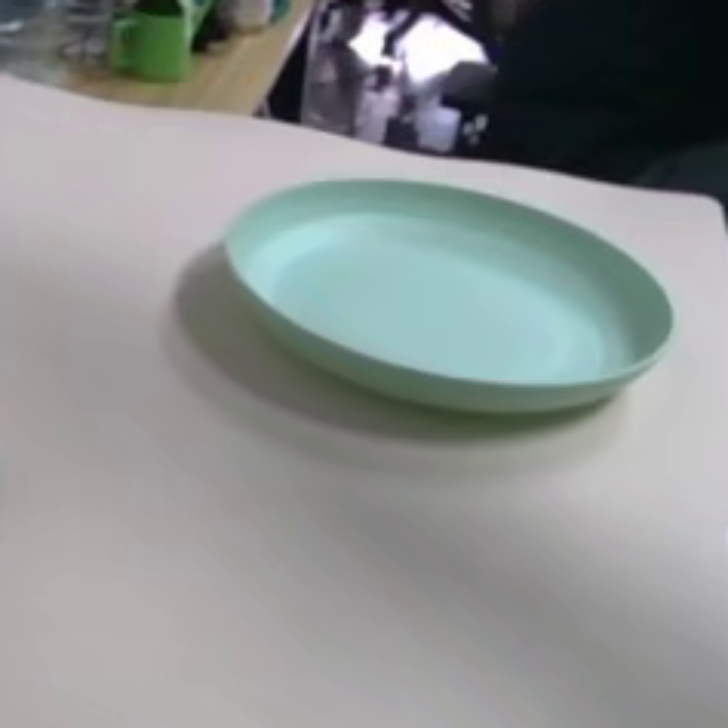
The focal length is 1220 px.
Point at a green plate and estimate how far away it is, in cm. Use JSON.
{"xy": [450, 293], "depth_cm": 55.1}
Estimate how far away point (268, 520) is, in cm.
39.8
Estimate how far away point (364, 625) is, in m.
0.358
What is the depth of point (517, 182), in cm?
68.5
